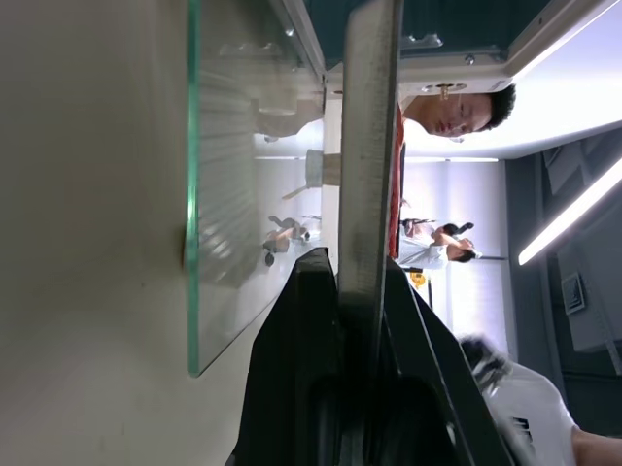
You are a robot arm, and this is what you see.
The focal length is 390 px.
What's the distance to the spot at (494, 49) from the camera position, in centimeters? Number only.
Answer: 29.0
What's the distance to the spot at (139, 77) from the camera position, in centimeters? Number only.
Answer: 11.4
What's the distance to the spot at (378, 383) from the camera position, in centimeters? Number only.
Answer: 6.1
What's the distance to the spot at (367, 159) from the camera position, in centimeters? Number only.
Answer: 6.0
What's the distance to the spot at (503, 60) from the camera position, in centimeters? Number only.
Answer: 28.9
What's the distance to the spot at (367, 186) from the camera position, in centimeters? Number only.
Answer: 6.1
